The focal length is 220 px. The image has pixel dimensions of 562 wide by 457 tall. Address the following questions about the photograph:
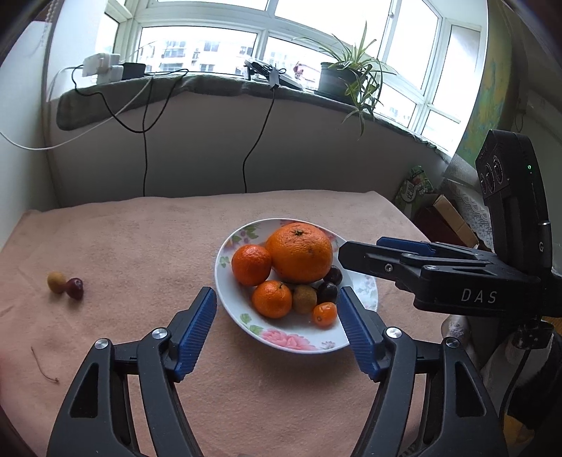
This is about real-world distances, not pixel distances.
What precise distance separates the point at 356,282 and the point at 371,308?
0.145ft

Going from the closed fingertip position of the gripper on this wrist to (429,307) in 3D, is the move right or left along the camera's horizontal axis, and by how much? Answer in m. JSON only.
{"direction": "right", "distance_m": 0.065}

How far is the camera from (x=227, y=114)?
0.389 metres

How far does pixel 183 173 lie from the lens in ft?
1.402

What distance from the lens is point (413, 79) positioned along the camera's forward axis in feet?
4.091

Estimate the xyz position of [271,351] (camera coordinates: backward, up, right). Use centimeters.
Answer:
(-17.5, -10.6, -0.5)

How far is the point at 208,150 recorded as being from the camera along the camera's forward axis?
0.421 m

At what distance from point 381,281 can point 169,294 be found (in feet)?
0.881

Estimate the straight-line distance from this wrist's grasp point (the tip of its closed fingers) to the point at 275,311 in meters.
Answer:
0.064

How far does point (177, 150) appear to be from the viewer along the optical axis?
0.391 m

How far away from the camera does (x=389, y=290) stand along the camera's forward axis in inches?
10.31

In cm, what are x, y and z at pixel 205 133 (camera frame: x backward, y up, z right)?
(-39.4, 20.7, -14.6)

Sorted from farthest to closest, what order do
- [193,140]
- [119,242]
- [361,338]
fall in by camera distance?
[193,140] → [119,242] → [361,338]

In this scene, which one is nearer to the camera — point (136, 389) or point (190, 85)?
point (136, 389)

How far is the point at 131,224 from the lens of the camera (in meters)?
0.250

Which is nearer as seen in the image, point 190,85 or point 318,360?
point 318,360

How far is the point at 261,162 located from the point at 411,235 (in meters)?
0.378

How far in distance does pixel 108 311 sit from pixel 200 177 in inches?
14.01

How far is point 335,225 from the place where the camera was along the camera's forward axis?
357 millimetres

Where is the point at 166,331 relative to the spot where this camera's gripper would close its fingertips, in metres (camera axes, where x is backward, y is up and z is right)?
(0.058, -0.005, -0.044)

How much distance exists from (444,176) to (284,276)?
3.862 ft

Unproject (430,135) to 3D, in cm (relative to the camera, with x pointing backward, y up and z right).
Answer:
(-154.2, 95.3, 149.5)

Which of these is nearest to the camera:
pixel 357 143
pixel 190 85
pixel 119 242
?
pixel 119 242

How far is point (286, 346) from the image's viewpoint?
155 millimetres

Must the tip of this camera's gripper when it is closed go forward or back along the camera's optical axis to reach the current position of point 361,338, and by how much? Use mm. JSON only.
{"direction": "back", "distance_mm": 54}

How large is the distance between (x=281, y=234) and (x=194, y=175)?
31.4 cm
